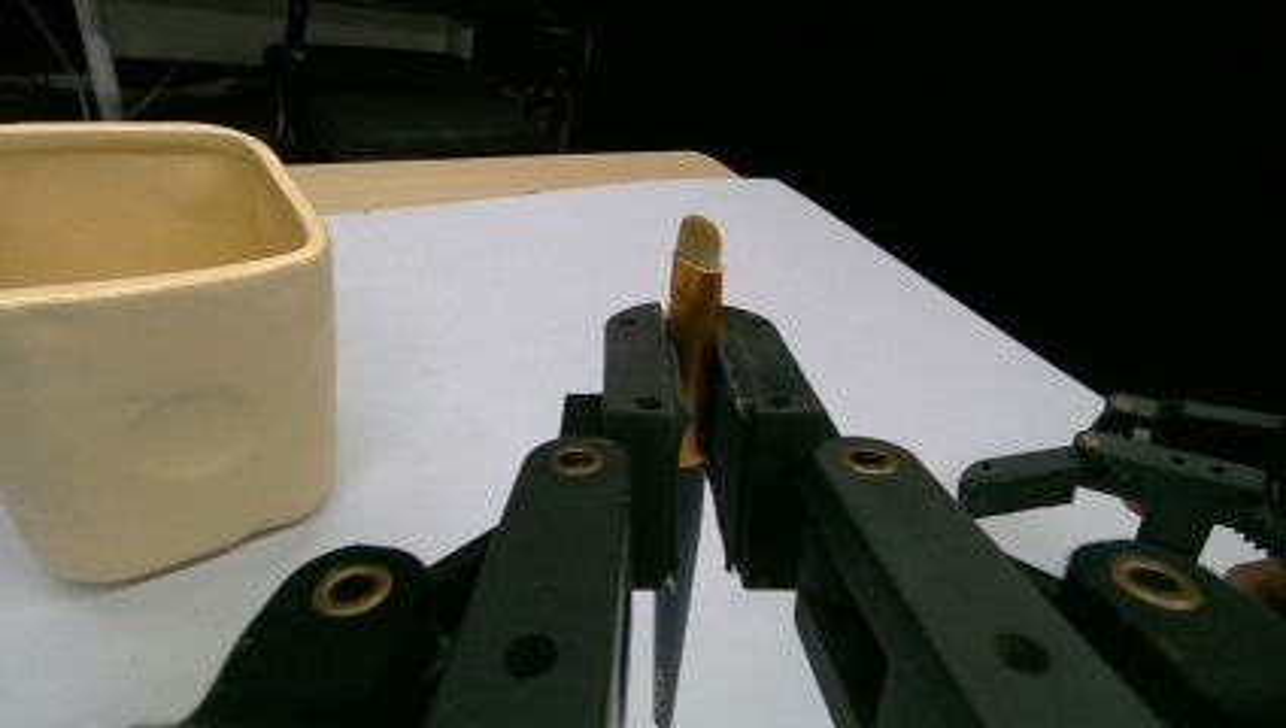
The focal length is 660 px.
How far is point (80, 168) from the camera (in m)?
0.19
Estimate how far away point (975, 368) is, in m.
0.46
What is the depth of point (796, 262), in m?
0.51
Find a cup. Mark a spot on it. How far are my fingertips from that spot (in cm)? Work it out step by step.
Where the fingertips would meet: pixel (671, 335), depth ≈ 10.8 cm
Cup: pixel (168, 280), depth ≈ 14.7 cm
Ahead = object depth − fingertip depth = 14.7 − 10.8 = 3.9 cm
Right of the fingertips ≈ -11.2 cm
Down from the fingertips ≈ -1.4 cm
Total distance = √(ahead² + right² + down²) = √(3.9² + (-11.2)² + (-1.4)²) = 11.9 cm
